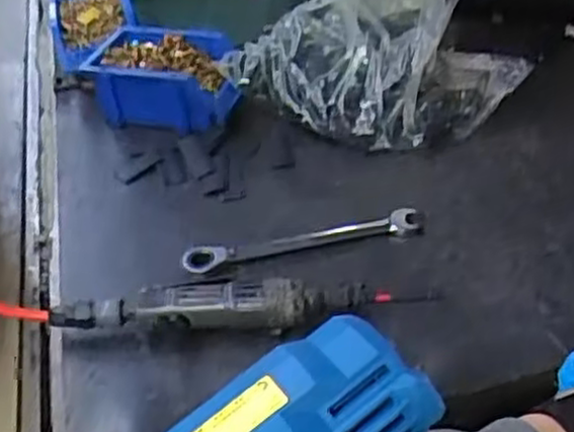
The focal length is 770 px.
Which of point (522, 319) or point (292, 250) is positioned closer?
point (522, 319)

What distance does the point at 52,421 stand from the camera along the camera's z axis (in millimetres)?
637

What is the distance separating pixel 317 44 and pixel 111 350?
1.368 feet

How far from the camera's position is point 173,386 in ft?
2.057

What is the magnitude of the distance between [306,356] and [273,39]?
0.639 meters

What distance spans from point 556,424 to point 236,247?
1.227ft

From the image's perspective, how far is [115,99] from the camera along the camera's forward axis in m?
0.913

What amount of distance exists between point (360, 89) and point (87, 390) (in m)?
0.423

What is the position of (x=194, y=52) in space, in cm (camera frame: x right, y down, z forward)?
(-10.9, -19.4, 92.3)

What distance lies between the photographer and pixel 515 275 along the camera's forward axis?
0.681 m

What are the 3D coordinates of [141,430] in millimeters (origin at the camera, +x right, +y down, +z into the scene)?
(-113, 166, 594)

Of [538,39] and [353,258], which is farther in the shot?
[538,39]

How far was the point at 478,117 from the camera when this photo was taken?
83.8 centimetres

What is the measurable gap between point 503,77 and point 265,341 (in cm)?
41.3

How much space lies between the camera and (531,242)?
0.707m

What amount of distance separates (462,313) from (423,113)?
26.6 centimetres

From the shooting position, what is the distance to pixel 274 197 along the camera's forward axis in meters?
0.806

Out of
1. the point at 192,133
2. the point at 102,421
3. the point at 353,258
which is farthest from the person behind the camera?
the point at 192,133

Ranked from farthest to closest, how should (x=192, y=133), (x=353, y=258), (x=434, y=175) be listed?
1. (x=192, y=133)
2. (x=434, y=175)
3. (x=353, y=258)

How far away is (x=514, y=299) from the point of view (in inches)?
26.03

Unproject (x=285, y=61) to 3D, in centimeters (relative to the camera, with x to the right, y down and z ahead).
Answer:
(-0.1, -17.2, 86.5)

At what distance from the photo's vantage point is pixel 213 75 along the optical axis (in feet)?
3.008

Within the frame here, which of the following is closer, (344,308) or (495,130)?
(344,308)
